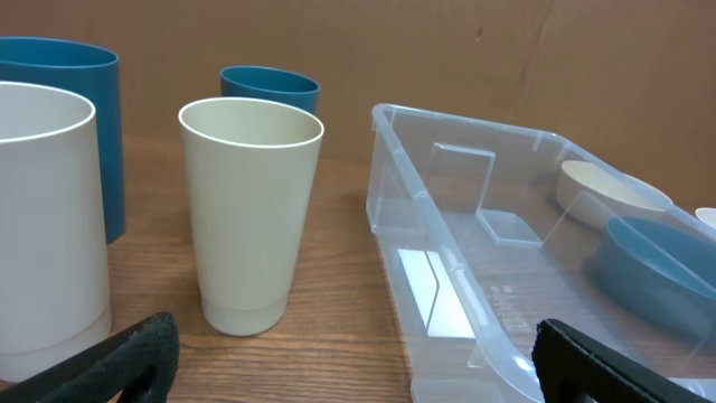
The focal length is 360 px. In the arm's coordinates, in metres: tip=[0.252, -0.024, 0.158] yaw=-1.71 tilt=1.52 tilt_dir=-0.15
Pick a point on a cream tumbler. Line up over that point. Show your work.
Cream tumbler: at (260, 133)
Where the gripper would land: below the picture
Offset right in the picture ≈ -0.070 m
Offset up in the picture ≈ 0.193 m
Picture right, in the arm's axes = (cos(yaw), sin(yaw)) = (cos(-1.71), sin(-1.71)) = (-0.139, -0.990)
Picture up, in the arm's axes = (-sin(yaw), cos(yaw)) = (0.990, -0.139)
Move = offset right * picture right + offset up * picture up = -0.070 * (-0.139, -0.990) + 0.193 * (0.990, -0.139) = (0.201, 0.042) m
Goal = tip + move = (0.252, -0.024) + (0.201, 0.042) = (0.453, 0.018) m
Length of the move = sqrt(0.201^2 + 0.042^2) = 0.205 m
Lined up before moving (within 0.02 m)? 0.205 >= 0.02, so no
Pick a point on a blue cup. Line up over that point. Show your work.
Blue cup: at (266, 77)
Where the gripper would land: below the picture
Offset right in the picture ≈ -0.092 m
Offset up in the picture ≈ 0.301 m
Picture right, in the arm's axes = (cos(yaw), sin(yaw)) = (cos(-1.71), sin(-1.71)) = (-0.139, -0.990)
Picture up, in the arm's axes = (-sin(yaw), cos(yaw)) = (0.990, -0.139)
Move = offset right * picture right + offset up * picture up = -0.092 * (-0.139, -0.990) + 0.301 * (0.990, -0.139) = (0.311, 0.049) m
Goal = tip + move = (0.252, -0.024) + (0.311, 0.049) = (0.563, 0.025) m
Length of the move = sqrt(0.311^2 + 0.049^2) = 0.315 m
Lined up before moving (within 0.02 m)? 0.315 >= 0.02, so no
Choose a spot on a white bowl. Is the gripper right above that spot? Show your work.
White bowl: at (597, 196)
Where the gripper would land: below the picture
Offset right in the picture ≈ 0.298 m
Offset up in the picture ≈ 0.309 m
Picture right, in the arm's axes = (cos(yaw), sin(yaw)) = (cos(-1.71), sin(-1.71)) = (-0.139, -0.990)
Picture up, in the arm's axes = (-sin(yaw), cos(yaw)) = (0.990, -0.139)
Move = offset right * picture right + offset up * picture up = 0.298 * (-0.139, -0.990) + 0.309 * (0.990, -0.139) = (0.264, -0.338) m
Goal = tip + move = (0.252, -0.024) + (0.264, -0.338) = (0.516, -0.362) m
Length of the move = sqrt(0.264^2 + (-0.338)^2) = 0.429 m
Lined up (within 0.02 m)? 0.429 >= 0.02, so no
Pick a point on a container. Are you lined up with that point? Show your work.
Container: at (496, 258)
Where the gripper would land: below the picture
Offset right in the picture ≈ 0.205 m
Offset up in the picture ≈ 0.292 m
Picture right, in the arm's axes = (cos(yaw), sin(yaw)) = (cos(-1.71), sin(-1.71)) = (-0.139, -0.990)
Picture up, in the arm's axes = (-sin(yaw), cos(yaw)) = (0.990, -0.139)
Move = offset right * picture right + offset up * picture up = 0.205 * (-0.139, -0.990) + 0.292 * (0.990, -0.139) = (0.261, -0.244) m
Goal = tip + move = (0.252, -0.024) + (0.261, -0.244) = (0.513, -0.268) m
Length of the move = sqrt(0.261^2 + (-0.244)^2) = 0.357 m
Lined up (within 0.02 m)? 0.357 >= 0.02, so no
